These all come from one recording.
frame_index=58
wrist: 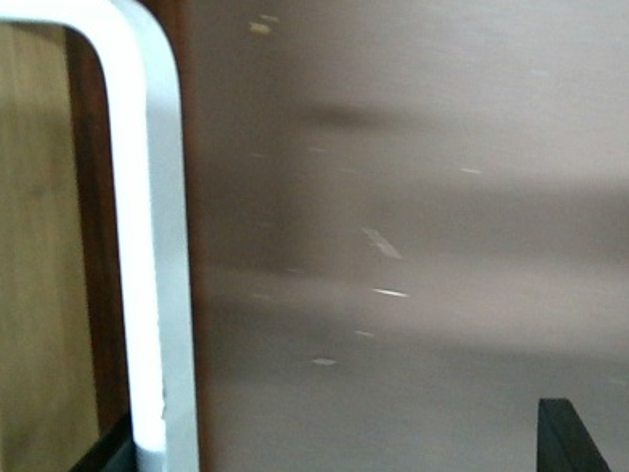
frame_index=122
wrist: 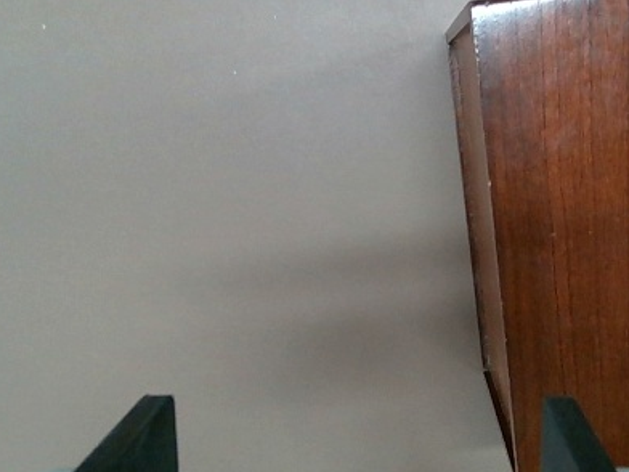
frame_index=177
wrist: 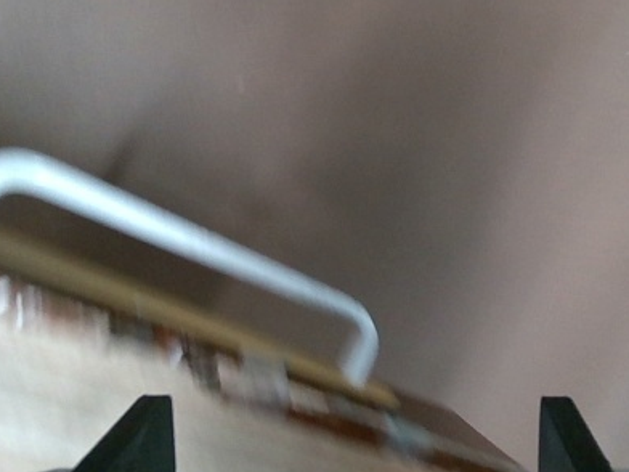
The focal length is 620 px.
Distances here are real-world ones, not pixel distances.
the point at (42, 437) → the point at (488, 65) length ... 13.2 inches.
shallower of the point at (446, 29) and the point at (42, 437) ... The point at (42, 437).
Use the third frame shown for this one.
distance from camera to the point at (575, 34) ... 16.7 inches.
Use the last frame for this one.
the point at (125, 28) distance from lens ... 14.2 inches.
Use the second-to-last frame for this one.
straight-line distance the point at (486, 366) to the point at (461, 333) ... 1.6 inches.
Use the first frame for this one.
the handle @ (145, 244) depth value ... 5.0 inches.
